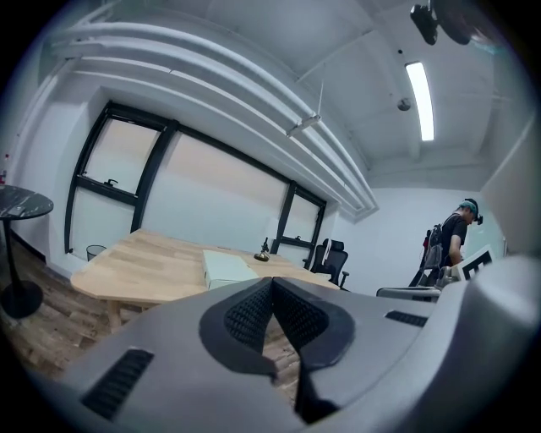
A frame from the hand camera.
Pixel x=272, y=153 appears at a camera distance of 1.29 m.
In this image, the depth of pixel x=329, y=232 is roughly 2.06 m.
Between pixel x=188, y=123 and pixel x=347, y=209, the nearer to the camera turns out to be pixel x=188, y=123.
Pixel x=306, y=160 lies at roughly 1.51 m from the camera.
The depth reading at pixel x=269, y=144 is 1.26 m.
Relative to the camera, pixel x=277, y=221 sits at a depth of 1.06 m.
